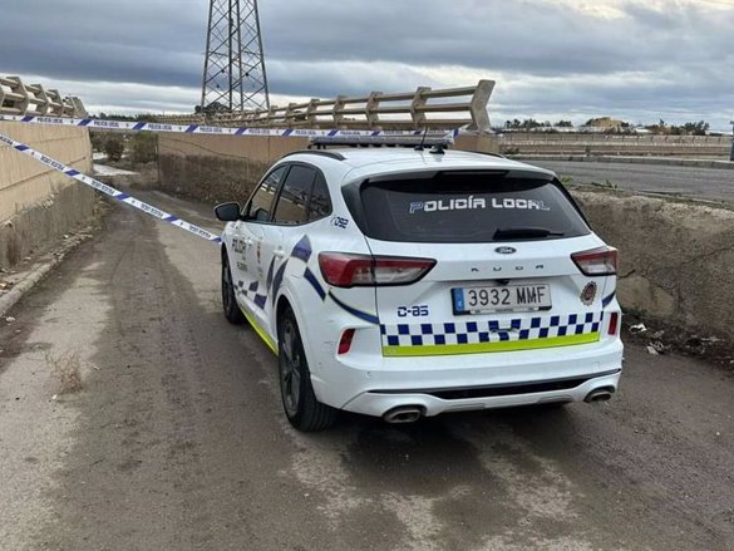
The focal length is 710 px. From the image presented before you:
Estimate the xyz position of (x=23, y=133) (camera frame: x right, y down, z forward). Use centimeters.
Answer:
(-592, -244, 1197)

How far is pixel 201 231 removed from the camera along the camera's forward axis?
9.99 m

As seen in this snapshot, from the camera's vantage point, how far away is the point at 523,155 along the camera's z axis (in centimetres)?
2648

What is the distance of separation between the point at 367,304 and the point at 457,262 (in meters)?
0.51

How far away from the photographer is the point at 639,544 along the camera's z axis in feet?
10.6

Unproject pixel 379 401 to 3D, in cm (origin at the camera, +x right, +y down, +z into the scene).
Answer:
(6, 65, 364)

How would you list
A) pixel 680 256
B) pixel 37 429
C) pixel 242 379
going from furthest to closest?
pixel 680 256 > pixel 242 379 > pixel 37 429

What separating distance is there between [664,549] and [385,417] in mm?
1401

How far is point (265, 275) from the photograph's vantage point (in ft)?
17.0

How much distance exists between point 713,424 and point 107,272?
8360 mm

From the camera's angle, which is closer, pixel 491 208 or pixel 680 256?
pixel 491 208

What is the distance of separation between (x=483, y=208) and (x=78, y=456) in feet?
8.93

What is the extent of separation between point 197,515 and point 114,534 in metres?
0.39

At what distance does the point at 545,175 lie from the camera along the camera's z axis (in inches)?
169

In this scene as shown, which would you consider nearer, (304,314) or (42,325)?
(304,314)

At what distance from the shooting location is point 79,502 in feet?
11.5

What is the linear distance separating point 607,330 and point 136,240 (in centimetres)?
1253

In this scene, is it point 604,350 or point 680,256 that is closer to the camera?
point 604,350

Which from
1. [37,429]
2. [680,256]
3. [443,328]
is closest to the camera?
[443,328]

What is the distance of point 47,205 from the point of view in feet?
42.4

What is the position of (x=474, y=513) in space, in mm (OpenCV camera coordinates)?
(526, 1165, 3472)

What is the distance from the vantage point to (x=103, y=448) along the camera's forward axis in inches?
163

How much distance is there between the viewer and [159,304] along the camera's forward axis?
8055 millimetres
